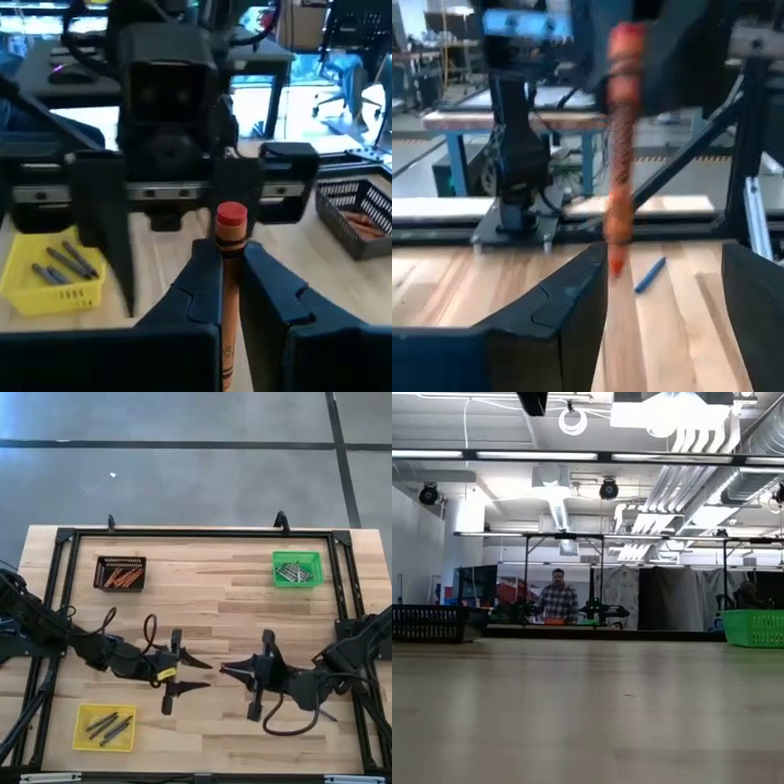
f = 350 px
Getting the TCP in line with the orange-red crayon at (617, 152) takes 1.7 centimeters to the left and 2.9 centimeters up.
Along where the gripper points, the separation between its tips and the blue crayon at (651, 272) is 34.2 centimeters.
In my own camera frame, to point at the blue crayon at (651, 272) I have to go down.
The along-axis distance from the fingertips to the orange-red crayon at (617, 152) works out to 2.2 centimeters.
